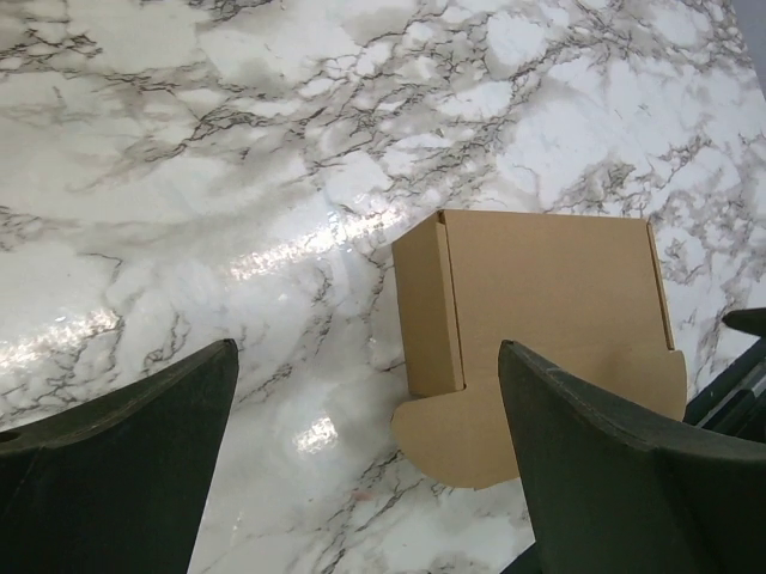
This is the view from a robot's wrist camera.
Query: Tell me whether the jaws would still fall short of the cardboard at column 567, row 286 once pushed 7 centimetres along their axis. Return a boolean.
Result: true
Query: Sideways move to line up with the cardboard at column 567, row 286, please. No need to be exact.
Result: My estimate is 11 centimetres to the right.
